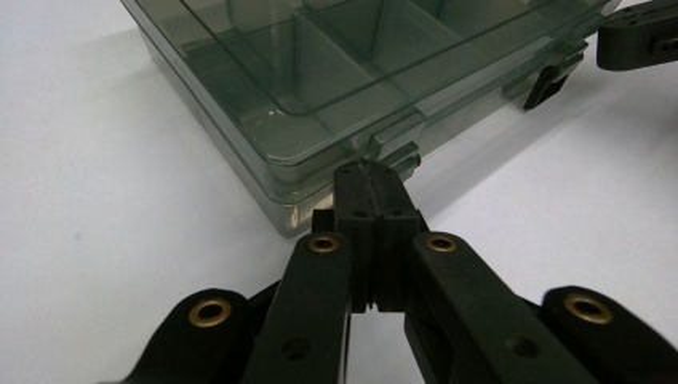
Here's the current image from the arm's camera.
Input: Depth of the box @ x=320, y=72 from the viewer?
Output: about 5.3 in
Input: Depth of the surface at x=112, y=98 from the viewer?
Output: about 6.2 in
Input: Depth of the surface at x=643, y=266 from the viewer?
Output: about 5.6 in
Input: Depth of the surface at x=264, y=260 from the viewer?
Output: about 5.0 in
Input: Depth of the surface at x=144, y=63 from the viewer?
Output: about 6.8 in
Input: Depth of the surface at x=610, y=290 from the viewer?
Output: about 5.3 in
